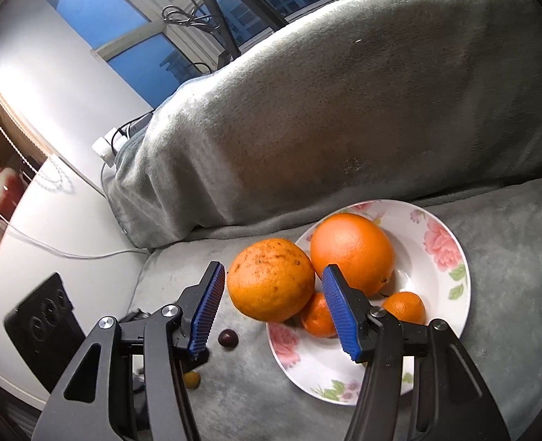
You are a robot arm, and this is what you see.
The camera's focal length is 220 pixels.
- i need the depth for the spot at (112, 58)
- 47.3 cm
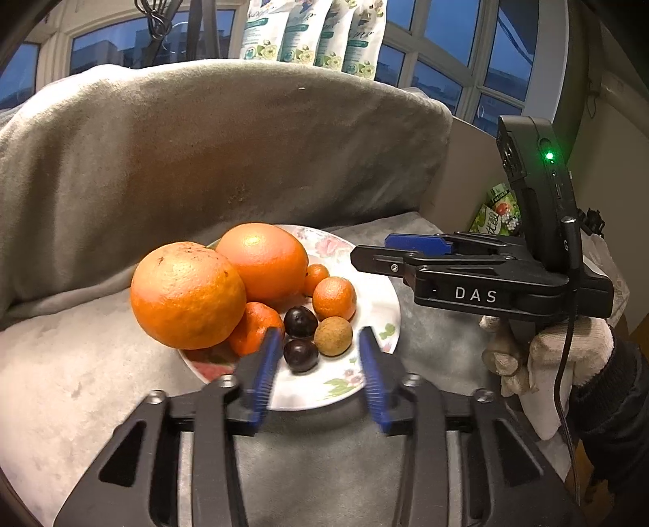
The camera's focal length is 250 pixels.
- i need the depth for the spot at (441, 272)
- 10.6 cm
